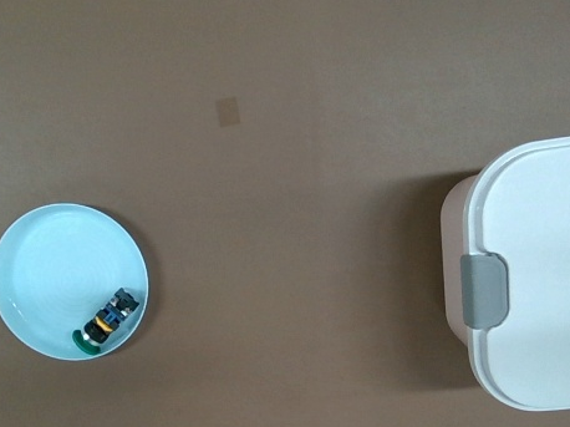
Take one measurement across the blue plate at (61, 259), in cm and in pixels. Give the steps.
True size ≈ 18.3 cm
Edge pixels: (69, 204), (69, 360)
Size in the image = 360 - 204 = 156 px
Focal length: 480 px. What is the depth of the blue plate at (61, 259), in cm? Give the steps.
Depth = focal length · true size / size in the image = 480 · 18.3 / 156 = 56.3 cm
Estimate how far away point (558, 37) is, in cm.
51.4
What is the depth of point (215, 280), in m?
0.568
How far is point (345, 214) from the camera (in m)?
0.551
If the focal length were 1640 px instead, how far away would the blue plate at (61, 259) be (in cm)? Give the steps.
Depth = focal length · true size / size in the image = 1640 · 18.3 / 156 = 192.4 cm
